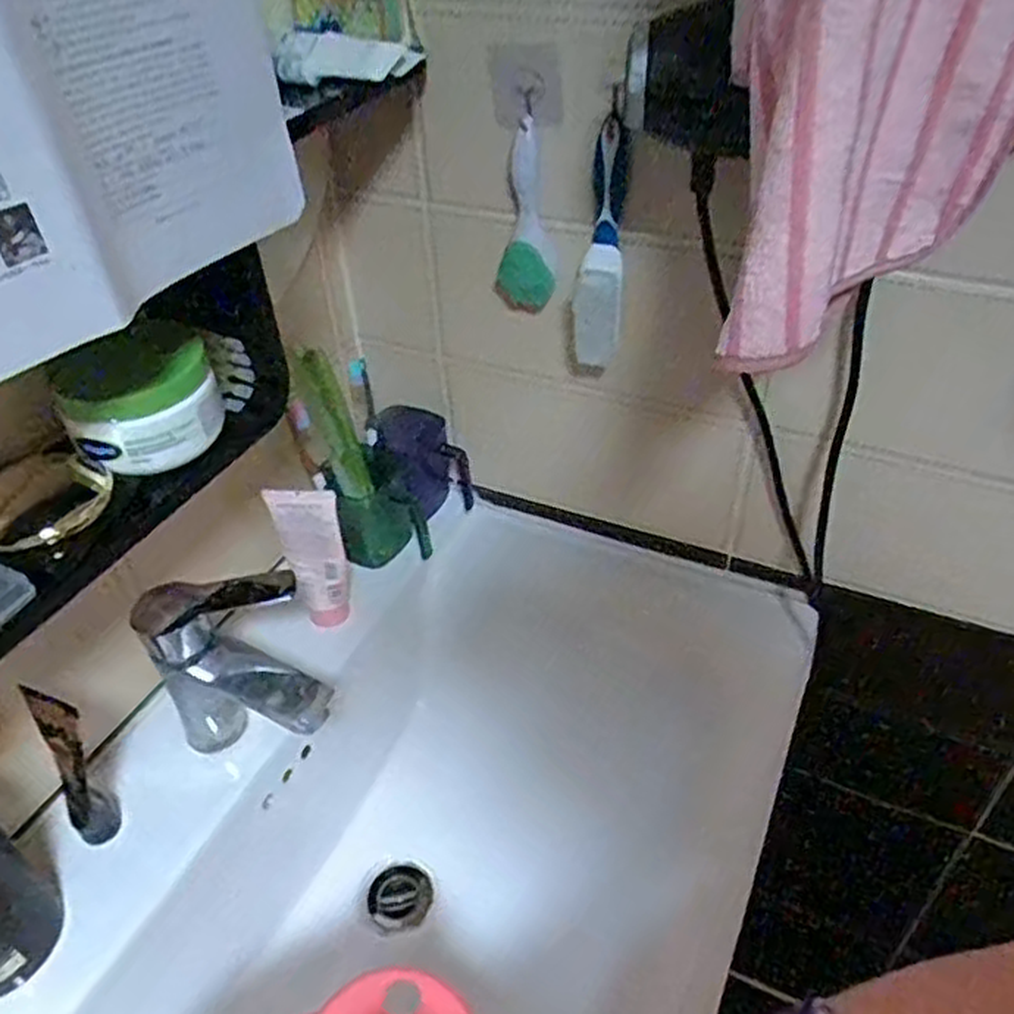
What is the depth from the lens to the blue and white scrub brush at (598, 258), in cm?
66.4
